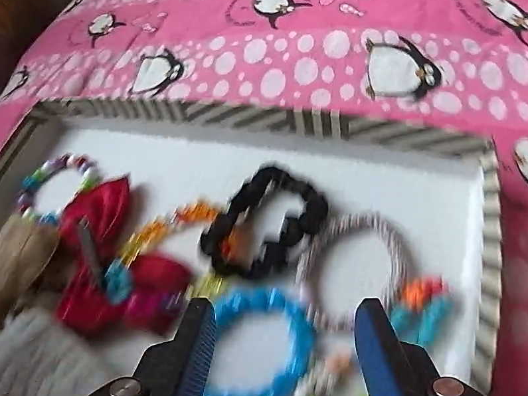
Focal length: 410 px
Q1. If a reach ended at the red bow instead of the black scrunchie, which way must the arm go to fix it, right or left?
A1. right

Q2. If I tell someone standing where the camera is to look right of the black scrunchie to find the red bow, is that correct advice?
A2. no

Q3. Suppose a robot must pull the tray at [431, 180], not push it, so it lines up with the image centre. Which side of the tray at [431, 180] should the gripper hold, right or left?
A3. left

